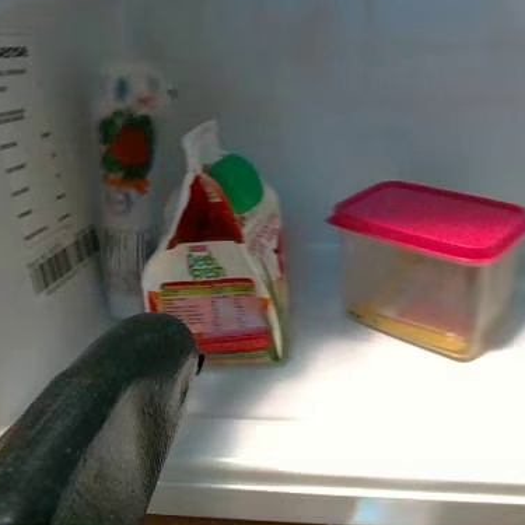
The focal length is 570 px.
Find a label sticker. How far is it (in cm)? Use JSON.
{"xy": [21, 161], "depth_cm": 26.0}
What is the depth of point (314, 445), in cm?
25.4
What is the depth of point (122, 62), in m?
0.32
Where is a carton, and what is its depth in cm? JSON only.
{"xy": [219, 280], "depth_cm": 27.8}
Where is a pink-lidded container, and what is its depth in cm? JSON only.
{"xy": [427, 265], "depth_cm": 27.6}
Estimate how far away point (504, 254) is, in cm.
26.6
